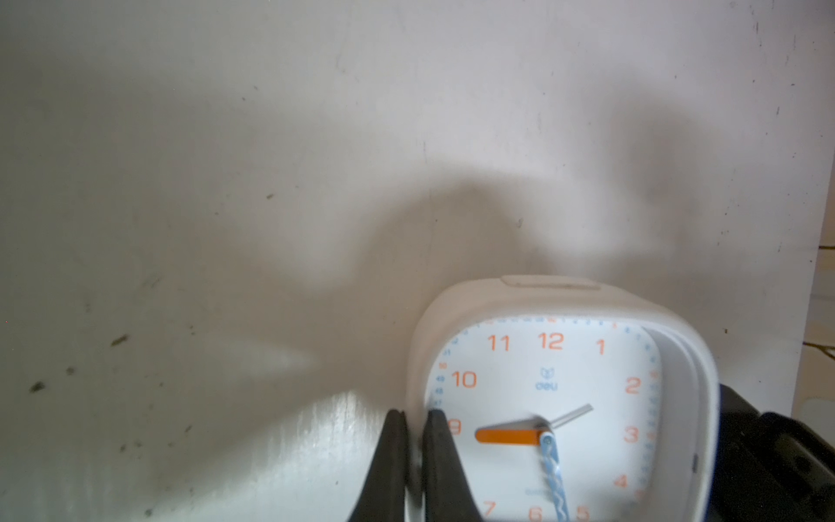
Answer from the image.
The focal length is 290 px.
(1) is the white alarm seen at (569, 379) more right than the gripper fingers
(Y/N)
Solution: Y
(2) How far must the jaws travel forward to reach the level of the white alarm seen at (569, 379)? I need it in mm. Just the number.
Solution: 17
